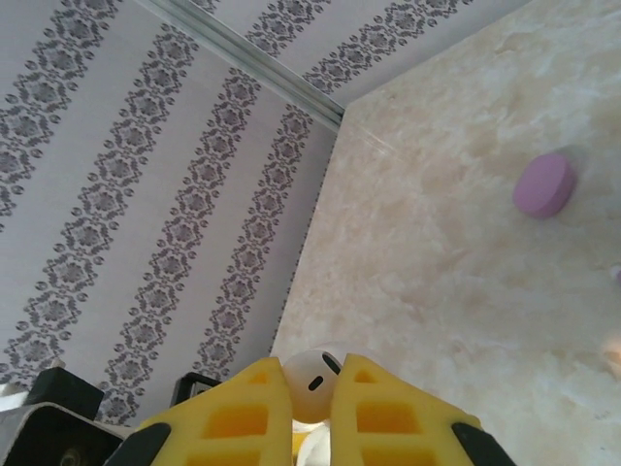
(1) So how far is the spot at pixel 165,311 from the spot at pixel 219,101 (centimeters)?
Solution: Around 39.8 cm
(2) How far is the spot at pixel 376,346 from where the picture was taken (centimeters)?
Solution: Around 47.1 cm
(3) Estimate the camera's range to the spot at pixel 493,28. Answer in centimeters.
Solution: Around 51.6 cm
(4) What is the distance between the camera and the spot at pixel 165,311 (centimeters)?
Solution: Around 64.9 cm
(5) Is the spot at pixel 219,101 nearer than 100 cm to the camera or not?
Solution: Yep
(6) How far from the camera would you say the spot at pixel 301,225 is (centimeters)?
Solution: Around 80.1 cm
